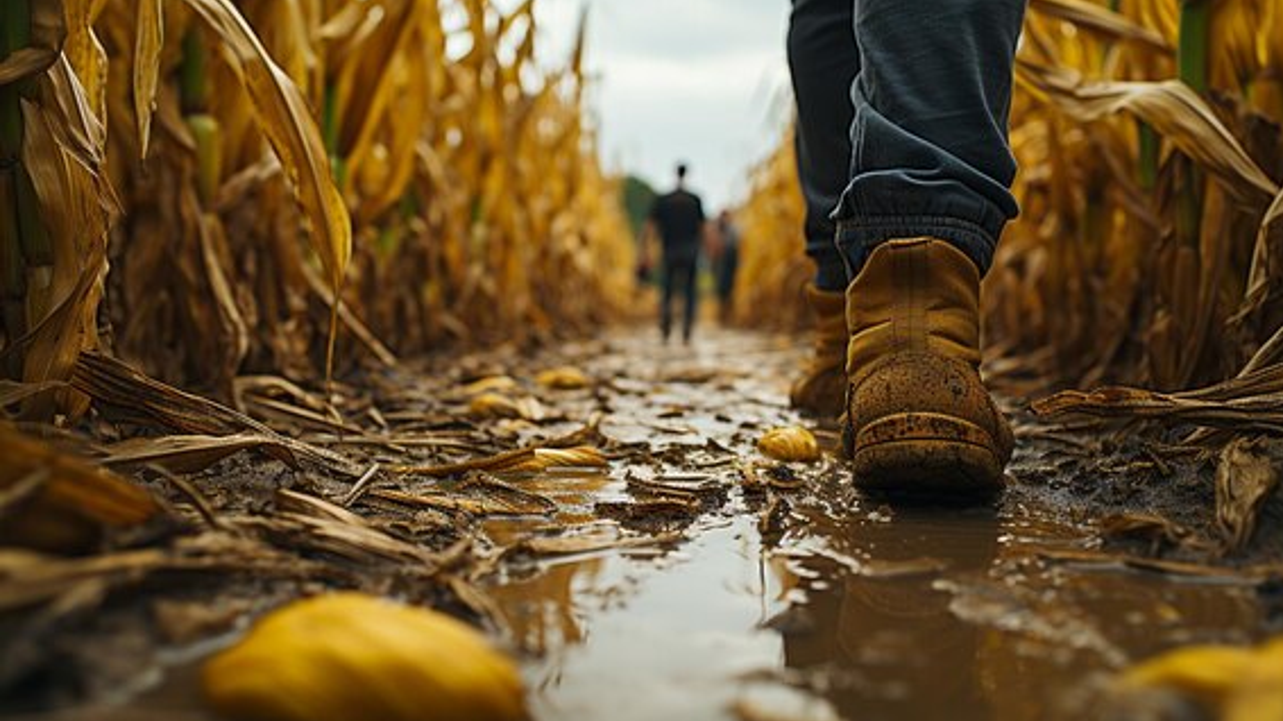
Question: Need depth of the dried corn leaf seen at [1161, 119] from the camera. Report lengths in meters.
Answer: Approx. 1.041 meters

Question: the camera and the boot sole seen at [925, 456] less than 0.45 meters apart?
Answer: No

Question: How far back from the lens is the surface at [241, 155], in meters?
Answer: Approx. 1.223 meters

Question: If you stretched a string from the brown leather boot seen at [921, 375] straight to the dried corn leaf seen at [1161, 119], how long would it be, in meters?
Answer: Approx. 0.392 meters

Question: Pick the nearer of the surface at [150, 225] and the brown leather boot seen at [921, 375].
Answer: The brown leather boot seen at [921, 375]

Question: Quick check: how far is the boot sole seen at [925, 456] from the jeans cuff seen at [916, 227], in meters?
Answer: Approx. 0.162 meters

